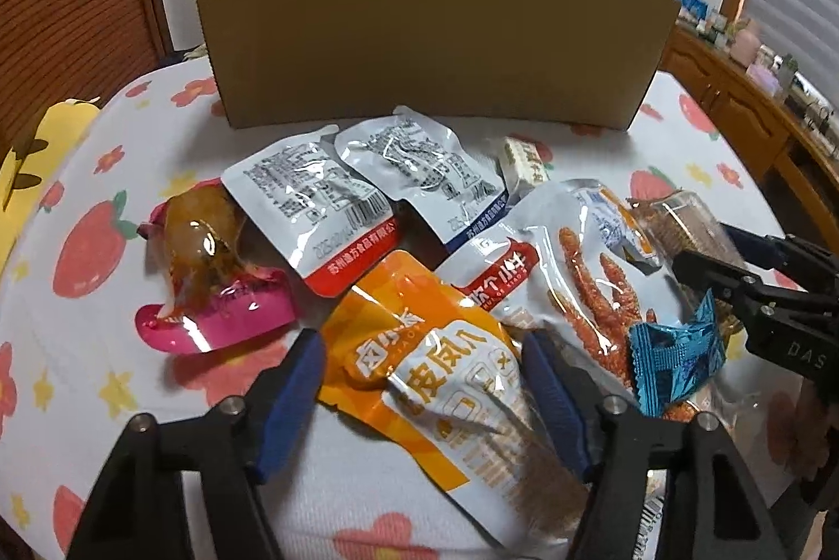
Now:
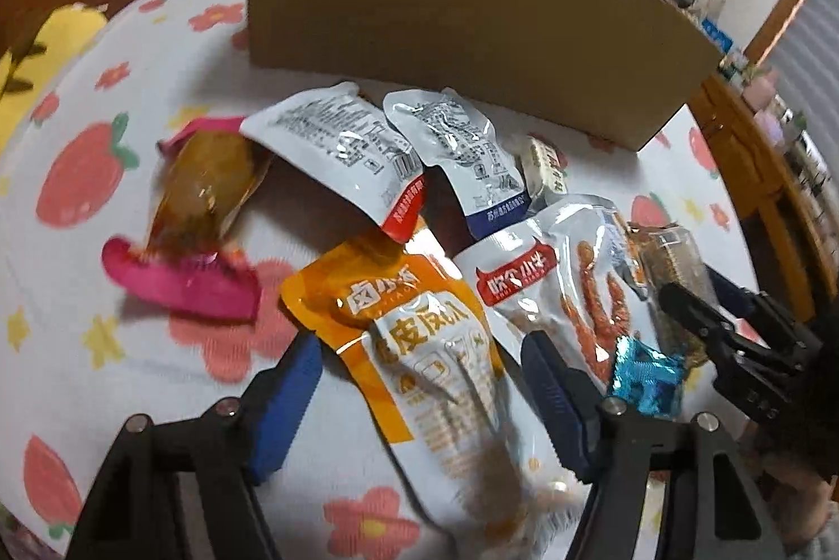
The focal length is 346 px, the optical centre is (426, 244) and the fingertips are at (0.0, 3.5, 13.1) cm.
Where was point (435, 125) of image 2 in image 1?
[392, 155]
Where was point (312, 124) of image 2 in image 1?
[270, 174]
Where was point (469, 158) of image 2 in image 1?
[434, 180]
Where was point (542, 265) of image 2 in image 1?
[522, 265]
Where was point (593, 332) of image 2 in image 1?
[594, 322]
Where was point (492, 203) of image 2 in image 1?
[469, 220]
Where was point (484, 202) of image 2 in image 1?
[461, 222]
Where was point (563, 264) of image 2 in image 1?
[546, 258]
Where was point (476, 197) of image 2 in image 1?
[451, 220]
